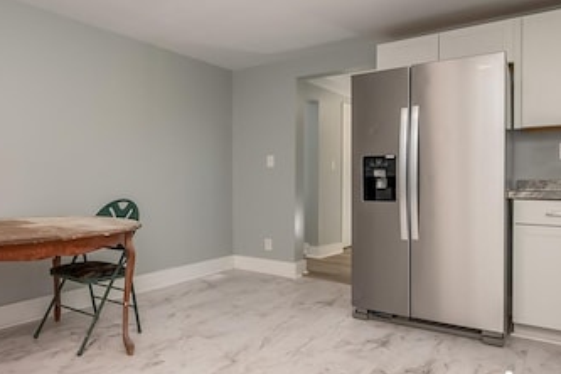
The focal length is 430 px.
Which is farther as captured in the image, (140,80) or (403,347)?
(140,80)

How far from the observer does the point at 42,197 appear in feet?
9.52

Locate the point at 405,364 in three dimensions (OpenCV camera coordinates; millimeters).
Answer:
(652, 989, 2613)

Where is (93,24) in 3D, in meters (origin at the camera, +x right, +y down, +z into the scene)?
(-1.53, -1.33, 3.25)

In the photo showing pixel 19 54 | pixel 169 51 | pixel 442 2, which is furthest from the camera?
pixel 169 51

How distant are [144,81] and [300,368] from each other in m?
2.74

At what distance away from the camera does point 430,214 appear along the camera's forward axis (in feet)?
10.3

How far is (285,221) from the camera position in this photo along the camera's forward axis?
15.2ft

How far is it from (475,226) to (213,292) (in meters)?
2.13

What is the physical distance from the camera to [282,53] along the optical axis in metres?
4.39

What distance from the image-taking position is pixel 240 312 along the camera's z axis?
3359 millimetres

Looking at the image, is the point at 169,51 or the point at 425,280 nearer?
the point at 425,280

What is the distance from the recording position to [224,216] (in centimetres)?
484

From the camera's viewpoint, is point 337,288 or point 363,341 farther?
point 337,288

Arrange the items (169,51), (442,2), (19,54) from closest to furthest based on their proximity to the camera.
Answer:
1. (19,54)
2. (442,2)
3. (169,51)

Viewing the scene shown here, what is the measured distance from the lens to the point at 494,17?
12.1ft

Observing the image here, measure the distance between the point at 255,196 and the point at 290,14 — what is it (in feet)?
6.85

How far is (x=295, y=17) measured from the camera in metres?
3.43

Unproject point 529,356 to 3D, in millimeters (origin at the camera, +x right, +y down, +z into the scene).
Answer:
(1397, 987, 2893)

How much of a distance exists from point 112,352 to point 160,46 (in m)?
2.79

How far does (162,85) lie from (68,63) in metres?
1.03

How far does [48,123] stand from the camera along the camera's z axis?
293 centimetres

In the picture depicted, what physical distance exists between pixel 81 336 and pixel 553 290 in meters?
2.98
